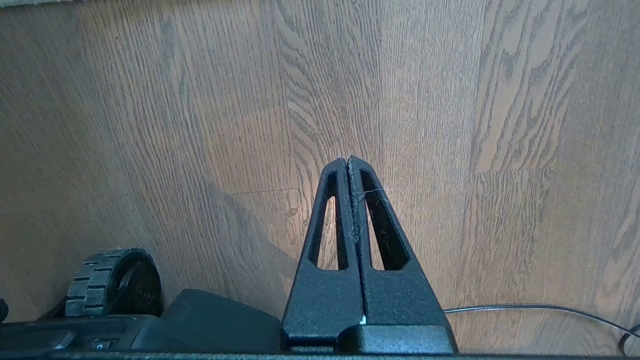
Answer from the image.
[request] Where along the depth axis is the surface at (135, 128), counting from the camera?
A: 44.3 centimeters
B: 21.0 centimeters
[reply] A: 44.3 centimeters
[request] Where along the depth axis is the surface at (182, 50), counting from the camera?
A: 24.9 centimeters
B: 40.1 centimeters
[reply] B: 40.1 centimeters
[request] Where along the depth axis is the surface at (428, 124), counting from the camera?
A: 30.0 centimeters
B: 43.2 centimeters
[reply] B: 43.2 centimeters
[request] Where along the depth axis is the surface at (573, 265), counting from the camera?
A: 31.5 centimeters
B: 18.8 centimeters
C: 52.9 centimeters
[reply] C: 52.9 centimeters
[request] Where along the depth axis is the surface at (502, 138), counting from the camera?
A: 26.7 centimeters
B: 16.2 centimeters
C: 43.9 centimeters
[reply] C: 43.9 centimeters
